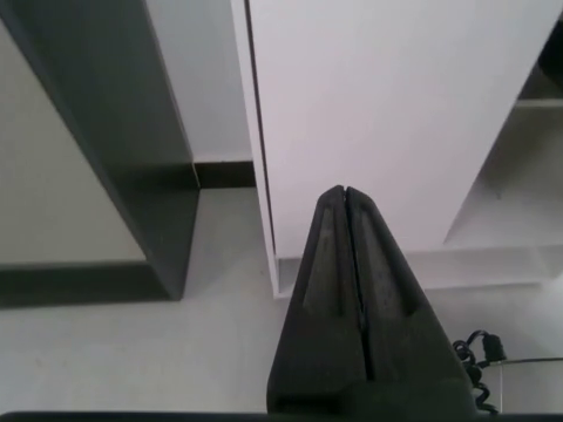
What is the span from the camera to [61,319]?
66.7 centimetres

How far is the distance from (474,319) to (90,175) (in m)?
0.619

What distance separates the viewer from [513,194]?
60.1 cm

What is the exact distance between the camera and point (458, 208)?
0.485 m

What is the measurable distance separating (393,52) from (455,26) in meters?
0.052

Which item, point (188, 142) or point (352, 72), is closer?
point (352, 72)

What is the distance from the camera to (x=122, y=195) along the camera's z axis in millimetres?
470

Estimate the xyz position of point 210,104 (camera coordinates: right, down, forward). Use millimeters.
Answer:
(-121, -183, 674)

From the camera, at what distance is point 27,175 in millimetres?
429

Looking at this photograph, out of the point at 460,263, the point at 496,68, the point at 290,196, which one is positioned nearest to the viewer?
the point at 496,68

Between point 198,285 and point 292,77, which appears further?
point 198,285

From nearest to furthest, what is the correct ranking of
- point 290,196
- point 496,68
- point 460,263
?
point 496,68, point 290,196, point 460,263

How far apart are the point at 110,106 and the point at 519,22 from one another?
1.355 ft

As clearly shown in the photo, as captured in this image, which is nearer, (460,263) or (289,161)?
(289,161)

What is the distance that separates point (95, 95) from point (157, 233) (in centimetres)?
22.5

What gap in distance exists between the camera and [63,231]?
506 mm

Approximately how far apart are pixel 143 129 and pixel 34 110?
17.3 centimetres

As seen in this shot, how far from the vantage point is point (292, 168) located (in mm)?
424

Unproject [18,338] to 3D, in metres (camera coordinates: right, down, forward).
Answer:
(-0.428, 0.208, 0.652)

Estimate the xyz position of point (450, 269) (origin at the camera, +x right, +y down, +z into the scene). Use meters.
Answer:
(0.304, 0.104, 0.656)

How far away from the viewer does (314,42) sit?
31.1 cm

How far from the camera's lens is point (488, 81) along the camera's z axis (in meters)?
0.340

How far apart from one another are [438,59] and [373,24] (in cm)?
6.9
